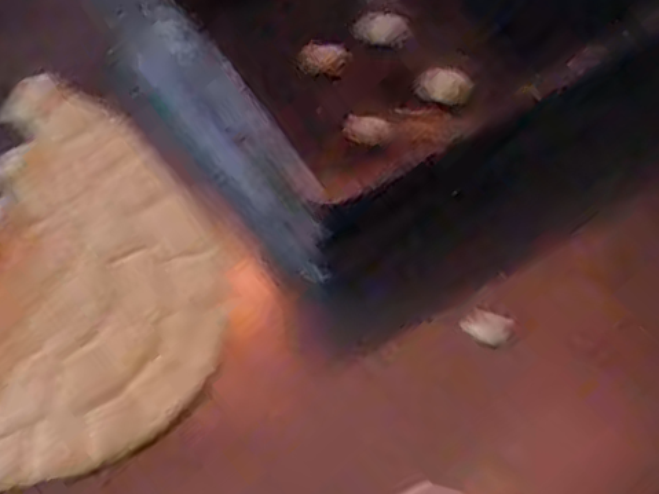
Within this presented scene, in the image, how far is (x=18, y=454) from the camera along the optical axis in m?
0.616

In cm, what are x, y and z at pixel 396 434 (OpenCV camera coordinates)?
(5.2, 14.7, 67.9)

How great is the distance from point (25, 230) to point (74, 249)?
0.051 m

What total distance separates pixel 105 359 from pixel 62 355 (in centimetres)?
3.5

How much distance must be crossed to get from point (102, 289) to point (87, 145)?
0.141m

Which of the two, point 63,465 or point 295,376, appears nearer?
point 63,465

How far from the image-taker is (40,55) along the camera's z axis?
0.792 m

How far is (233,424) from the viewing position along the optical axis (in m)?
0.679

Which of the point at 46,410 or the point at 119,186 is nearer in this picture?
the point at 46,410

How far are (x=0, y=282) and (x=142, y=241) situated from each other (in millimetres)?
121

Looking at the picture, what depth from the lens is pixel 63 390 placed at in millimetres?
640

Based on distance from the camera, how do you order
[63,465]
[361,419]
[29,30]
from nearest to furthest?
[63,465], [361,419], [29,30]

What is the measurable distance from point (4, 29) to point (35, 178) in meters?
0.182

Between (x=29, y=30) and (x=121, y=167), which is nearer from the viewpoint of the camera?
(x=121, y=167)

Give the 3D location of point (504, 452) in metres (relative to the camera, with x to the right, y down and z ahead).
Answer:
(0.133, 0.157, 0.669)

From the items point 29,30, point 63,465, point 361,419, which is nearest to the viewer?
point 63,465

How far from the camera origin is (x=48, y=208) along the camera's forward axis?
28.14 inches

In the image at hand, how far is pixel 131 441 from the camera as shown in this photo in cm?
62.3

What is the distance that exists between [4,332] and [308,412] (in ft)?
0.819

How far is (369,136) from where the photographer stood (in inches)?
26.69

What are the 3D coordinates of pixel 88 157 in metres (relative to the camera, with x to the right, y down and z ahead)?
(-0.210, -0.078, 0.734)

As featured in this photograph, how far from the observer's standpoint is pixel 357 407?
68.0 centimetres

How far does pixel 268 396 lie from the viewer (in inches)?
27.01
